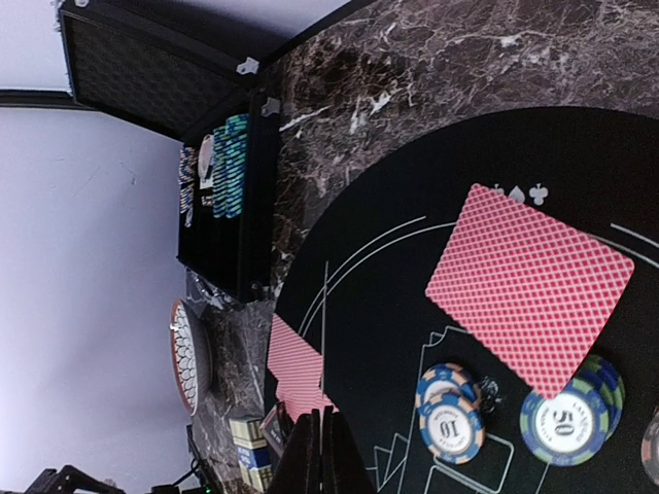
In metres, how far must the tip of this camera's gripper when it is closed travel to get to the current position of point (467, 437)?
0.097

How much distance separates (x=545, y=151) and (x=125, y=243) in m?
0.702

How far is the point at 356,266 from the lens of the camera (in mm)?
234

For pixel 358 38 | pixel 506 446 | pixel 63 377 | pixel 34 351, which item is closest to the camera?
pixel 506 446

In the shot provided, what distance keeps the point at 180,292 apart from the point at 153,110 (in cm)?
39.2

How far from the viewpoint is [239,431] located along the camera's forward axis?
1.244ft

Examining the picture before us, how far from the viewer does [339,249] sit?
251mm

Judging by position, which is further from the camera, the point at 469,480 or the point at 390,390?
the point at 390,390

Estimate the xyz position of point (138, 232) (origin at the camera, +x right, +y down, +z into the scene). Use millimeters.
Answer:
(-365, -32, 646)

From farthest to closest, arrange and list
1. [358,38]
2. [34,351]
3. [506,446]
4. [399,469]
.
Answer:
[34,351] → [358,38] → [399,469] → [506,446]

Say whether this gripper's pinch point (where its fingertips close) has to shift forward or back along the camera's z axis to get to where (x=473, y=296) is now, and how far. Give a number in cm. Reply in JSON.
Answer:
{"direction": "forward", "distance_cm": 5.9}

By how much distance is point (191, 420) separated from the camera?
2.448ft

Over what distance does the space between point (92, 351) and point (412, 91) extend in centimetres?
74.2

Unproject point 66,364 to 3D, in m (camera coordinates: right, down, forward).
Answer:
(-0.530, 0.244, 0.578)

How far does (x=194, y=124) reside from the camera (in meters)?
0.477

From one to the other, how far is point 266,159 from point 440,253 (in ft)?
0.688

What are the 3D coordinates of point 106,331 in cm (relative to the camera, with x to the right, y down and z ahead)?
(-44.2, 17.4, 62.5)

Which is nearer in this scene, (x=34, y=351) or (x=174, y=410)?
(x=34, y=351)

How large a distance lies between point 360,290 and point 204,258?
0.998 ft

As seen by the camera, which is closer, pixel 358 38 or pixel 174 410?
pixel 358 38

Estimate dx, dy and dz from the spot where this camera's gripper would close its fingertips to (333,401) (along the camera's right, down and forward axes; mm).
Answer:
(10, 66, 160)

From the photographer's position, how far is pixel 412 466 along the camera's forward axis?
7.27 inches

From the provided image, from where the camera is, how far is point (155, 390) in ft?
2.277

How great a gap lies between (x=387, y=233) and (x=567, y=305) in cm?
11.7

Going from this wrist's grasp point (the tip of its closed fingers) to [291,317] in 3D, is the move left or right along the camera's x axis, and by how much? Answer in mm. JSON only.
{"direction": "left", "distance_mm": 25}

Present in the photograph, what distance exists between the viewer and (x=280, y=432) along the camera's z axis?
0.313 meters

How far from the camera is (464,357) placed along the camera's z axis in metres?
0.162
